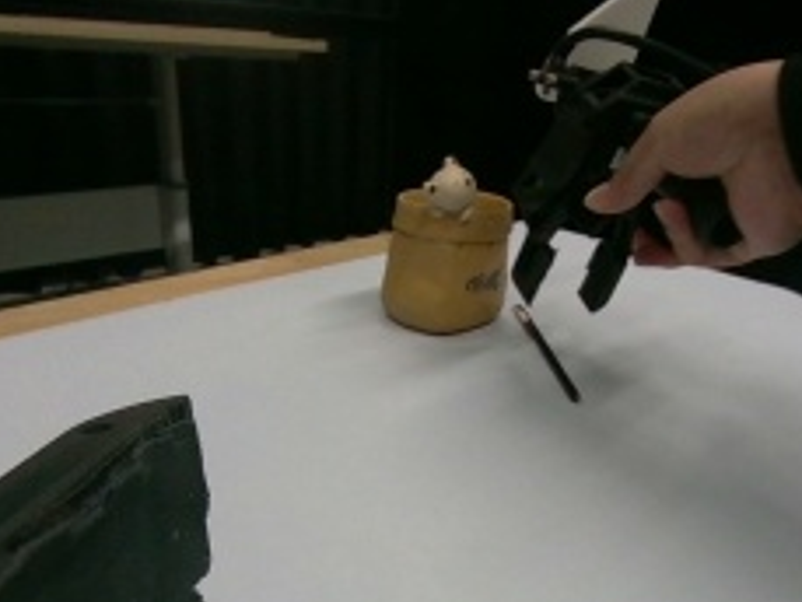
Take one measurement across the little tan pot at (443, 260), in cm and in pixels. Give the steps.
Actual size ≈ 10.6 cm
Edge pixels: (440, 335), (456, 161)
Size in pixels = √((456 − 440)² + (335 − 161)²) = 175 px
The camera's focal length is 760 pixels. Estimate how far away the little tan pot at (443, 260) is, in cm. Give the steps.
Depth = focal length × actual size ÷ size in pixels = 760 × 10.6 ÷ 175 = 46.0 cm
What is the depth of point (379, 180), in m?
2.518
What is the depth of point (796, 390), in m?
0.465
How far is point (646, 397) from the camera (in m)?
0.436
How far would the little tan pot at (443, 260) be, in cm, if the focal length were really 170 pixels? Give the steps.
Depth = focal length × actual size ÷ size in pixels = 170 × 10.6 ÷ 175 = 10.3 cm
